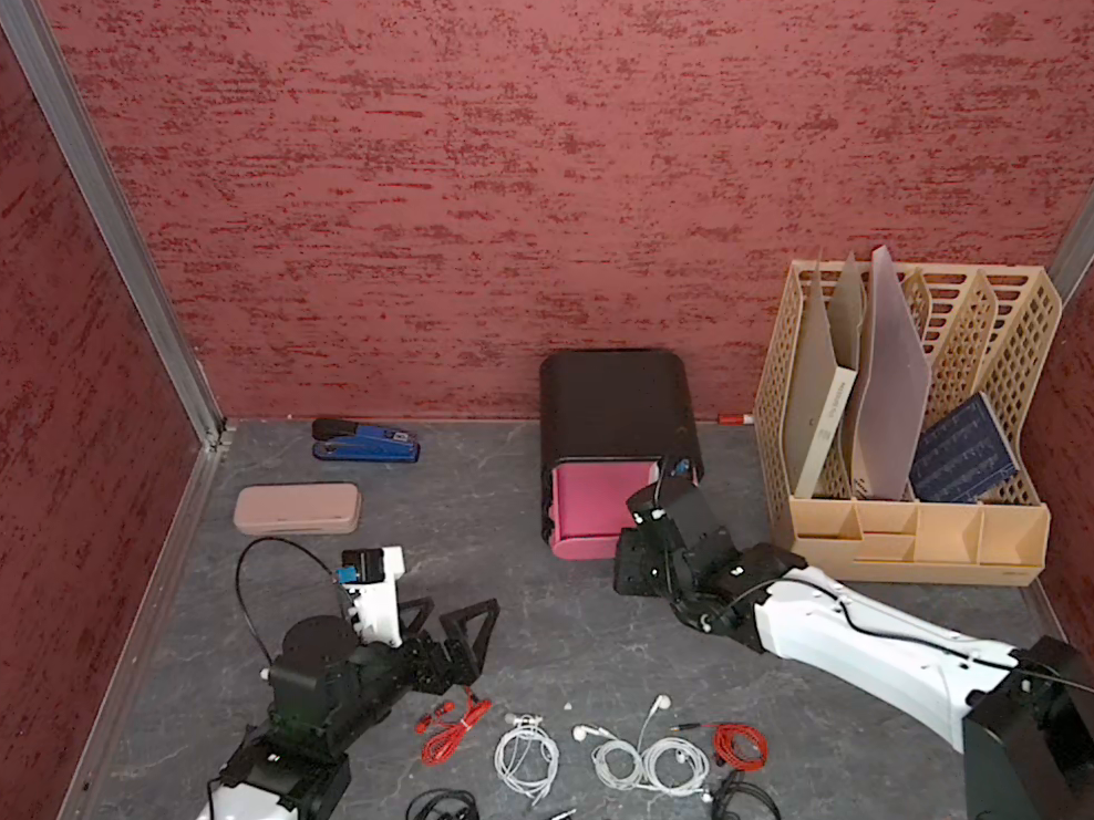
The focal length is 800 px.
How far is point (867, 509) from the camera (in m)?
1.028
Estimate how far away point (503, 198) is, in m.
0.973
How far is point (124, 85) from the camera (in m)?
0.880
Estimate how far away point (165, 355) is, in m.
1.129
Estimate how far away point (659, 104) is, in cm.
88.7
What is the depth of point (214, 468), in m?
1.209
